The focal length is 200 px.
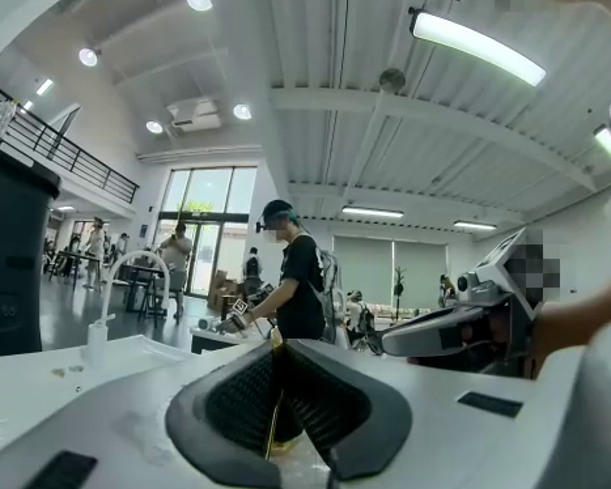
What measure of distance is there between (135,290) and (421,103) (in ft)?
14.39

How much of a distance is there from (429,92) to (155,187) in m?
7.33

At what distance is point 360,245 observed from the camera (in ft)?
16.62

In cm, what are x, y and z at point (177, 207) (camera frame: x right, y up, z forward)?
(-410.2, 122.6, 549.0)

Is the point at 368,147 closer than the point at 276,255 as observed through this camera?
Yes

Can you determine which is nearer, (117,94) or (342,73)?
(342,73)

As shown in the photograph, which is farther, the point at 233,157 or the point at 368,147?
the point at 233,157

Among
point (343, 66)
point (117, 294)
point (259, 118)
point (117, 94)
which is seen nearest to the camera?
point (343, 66)

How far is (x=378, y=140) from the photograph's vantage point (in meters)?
2.28

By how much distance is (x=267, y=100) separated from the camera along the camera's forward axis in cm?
157.3

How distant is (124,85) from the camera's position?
10.168ft

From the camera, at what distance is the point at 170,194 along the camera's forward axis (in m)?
5.60

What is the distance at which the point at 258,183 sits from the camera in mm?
5378

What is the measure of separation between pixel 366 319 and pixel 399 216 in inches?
79.76

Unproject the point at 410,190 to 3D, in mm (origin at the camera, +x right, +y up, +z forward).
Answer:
(1927, 977, 3414)

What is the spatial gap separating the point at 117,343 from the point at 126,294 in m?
2.93

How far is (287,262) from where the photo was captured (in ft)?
3.41

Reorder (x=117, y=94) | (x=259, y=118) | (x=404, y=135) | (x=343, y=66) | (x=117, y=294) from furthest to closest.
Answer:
(x=117, y=94) > (x=117, y=294) > (x=404, y=135) > (x=259, y=118) > (x=343, y=66)

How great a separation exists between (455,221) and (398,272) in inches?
72.15

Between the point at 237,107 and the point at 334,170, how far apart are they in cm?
332.0

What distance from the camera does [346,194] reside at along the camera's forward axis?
3.39m

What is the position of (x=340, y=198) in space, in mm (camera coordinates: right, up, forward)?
(657, 849, 3590)

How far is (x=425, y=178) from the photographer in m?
2.97
